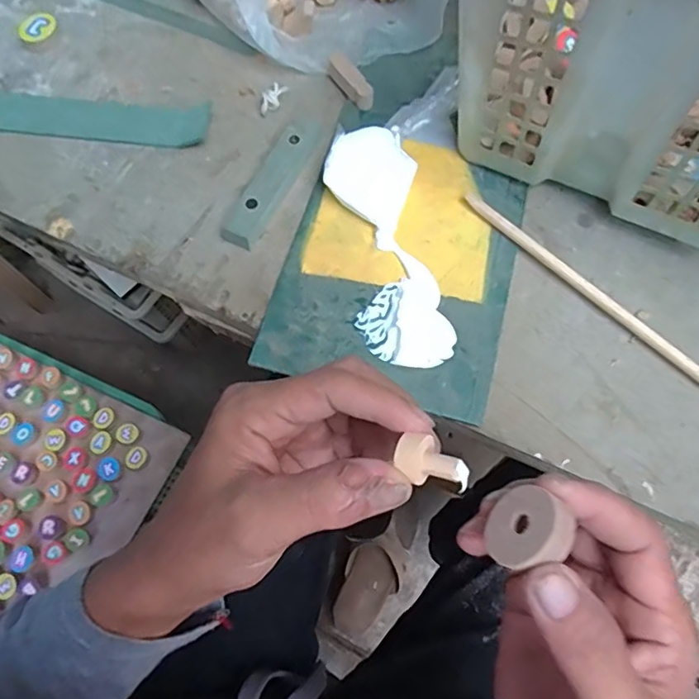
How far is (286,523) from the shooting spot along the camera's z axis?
193 millimetres

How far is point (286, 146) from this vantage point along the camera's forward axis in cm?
38.2

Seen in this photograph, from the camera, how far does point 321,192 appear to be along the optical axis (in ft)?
1.258

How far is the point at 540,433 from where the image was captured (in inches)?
12.70

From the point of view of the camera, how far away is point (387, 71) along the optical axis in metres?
0.419

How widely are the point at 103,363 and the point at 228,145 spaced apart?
942 millimetres

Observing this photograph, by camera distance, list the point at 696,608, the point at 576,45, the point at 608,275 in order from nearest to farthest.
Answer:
the point at 576,45
the point at 608,275
the point at 696,608

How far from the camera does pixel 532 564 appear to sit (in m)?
0.184

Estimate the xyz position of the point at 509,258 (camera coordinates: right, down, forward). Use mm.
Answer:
(107, -61, 362)

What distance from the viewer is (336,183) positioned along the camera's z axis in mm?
365

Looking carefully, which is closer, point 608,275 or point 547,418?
point 547,418

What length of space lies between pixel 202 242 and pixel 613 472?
29.6 centimetres

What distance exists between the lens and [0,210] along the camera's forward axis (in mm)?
380

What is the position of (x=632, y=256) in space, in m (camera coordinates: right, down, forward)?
(0.192, -0.063, 0.368)

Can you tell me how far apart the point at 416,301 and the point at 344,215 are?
0.270ft

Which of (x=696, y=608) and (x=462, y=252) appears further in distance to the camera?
(x=696, y=608)

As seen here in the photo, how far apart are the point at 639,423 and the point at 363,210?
218 mm

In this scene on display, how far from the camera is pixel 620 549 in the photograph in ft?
0.660

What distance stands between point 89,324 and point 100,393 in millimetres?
437

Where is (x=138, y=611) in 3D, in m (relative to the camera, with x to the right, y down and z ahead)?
(-0.091, 0.112, 0.234)

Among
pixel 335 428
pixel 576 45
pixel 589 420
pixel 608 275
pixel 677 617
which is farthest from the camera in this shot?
pixel 608 275

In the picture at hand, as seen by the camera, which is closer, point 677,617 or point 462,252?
point 677,617

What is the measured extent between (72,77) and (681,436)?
0.501 m
